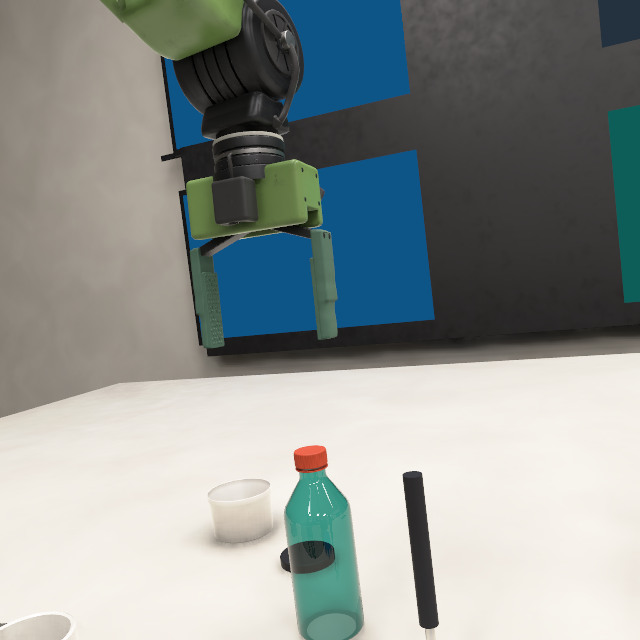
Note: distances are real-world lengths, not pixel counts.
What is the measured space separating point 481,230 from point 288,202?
2215 mm

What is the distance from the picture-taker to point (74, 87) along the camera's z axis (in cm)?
346.2

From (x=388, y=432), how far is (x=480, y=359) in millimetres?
1578

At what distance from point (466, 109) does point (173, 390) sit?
65.97 inches

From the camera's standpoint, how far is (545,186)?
2458mm

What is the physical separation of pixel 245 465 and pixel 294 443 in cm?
15.2

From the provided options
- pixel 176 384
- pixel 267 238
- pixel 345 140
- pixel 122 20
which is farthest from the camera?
pixel 267 238

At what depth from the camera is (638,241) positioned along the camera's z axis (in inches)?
92.61

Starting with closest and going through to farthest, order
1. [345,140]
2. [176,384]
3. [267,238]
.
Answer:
[176,384] → [345,140] → [267,238]

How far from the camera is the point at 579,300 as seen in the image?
2454 millimetres

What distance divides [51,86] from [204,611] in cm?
363.7

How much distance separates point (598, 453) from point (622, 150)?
69.18 inches

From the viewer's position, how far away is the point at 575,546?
2.285 ft

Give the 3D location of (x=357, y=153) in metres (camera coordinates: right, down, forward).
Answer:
(0.172, -0.762, 2.740)

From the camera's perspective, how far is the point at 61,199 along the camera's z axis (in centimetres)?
358.4

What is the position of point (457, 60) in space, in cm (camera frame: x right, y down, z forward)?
(58.2, -109.9, 253.5)

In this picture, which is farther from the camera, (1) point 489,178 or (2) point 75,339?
(2) point 75,339

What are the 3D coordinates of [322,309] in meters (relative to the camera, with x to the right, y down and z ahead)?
(0.002, -0.009, 0.504)

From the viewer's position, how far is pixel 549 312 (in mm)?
2502

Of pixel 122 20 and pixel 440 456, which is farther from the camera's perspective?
pixel 440 456

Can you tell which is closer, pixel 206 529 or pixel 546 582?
pixel 546 582

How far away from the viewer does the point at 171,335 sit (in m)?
3.39

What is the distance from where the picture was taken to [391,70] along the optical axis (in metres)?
2.64
